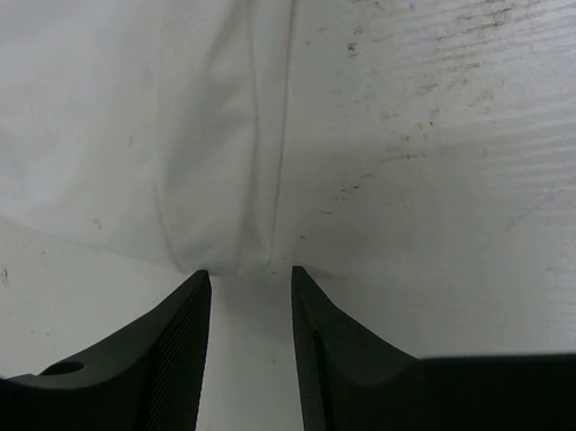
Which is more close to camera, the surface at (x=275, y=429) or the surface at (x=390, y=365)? surface at (x=390, y=365)
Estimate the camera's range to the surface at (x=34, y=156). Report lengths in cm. 18.2
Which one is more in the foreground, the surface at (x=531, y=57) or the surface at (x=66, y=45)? surface at (x=531, y=57)
